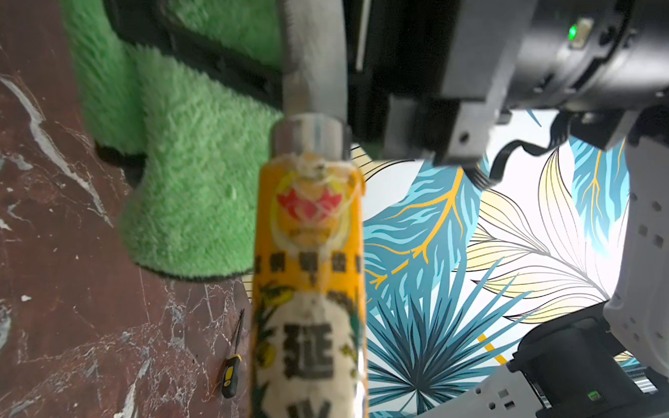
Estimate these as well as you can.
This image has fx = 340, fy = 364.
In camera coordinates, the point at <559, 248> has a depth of sixty-seven centimetres.
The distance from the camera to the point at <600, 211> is sixty-six centimetres.
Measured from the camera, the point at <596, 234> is sixty-seven centimetres away.
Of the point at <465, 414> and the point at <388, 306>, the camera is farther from the point at <388, 306>.
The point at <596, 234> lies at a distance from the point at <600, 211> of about four centimetres.
